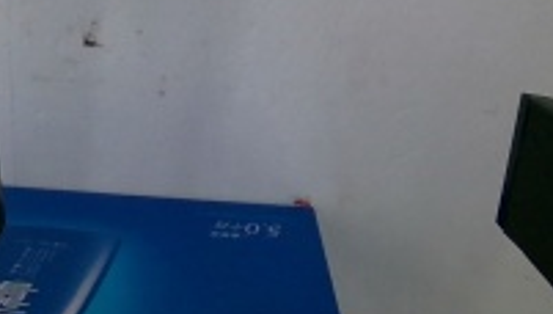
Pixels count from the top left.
| the surface at (193,227) depth from viewpoint | 28.7 cm. |
| depth to the surface at (444,196) | 32.7 cm. |
| camera depth of the surface at (345,218) | 32.8 cm. |
| the surface at (279,136) distance from the surface at (26,133) | 13.2 cm. |
